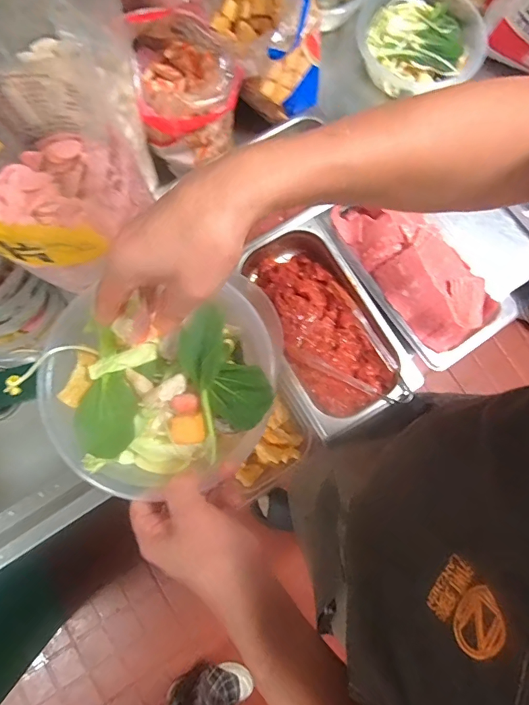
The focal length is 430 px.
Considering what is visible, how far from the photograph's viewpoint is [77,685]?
1.30 meters

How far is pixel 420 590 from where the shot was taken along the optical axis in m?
0.27

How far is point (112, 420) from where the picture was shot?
42.5 cm

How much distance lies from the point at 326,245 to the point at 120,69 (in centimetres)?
37.1

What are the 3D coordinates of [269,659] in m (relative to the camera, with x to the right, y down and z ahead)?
(0.004, 0.229, 0.319)

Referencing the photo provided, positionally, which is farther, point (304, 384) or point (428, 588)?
point (304, 384)

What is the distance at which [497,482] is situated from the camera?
26.6cm

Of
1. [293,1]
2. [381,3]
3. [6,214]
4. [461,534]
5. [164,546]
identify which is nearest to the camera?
[461,534]

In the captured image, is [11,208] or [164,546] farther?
[11,208]

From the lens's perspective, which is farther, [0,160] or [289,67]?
[289,67]

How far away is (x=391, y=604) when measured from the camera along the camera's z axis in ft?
0.95

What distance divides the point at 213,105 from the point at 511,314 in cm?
54.6

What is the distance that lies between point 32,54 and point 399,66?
23.52 inches

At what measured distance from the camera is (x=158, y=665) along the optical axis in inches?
52.93

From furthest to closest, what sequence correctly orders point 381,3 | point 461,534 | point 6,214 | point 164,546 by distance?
point 381,3 > point 6,214 > point 164,546 > point 461,534

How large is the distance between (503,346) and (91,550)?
1.58m

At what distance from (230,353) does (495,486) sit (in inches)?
10.66

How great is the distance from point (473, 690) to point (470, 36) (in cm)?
98.4

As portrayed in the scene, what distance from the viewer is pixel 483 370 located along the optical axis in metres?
1.55

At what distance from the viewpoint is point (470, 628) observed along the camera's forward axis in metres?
0.23

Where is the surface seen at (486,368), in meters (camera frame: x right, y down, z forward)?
(0.804, 0.058, 1.554)

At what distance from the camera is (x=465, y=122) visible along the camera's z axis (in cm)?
28.4

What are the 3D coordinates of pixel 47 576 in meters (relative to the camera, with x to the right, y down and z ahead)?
(-0.620, 0.641, 1.227)
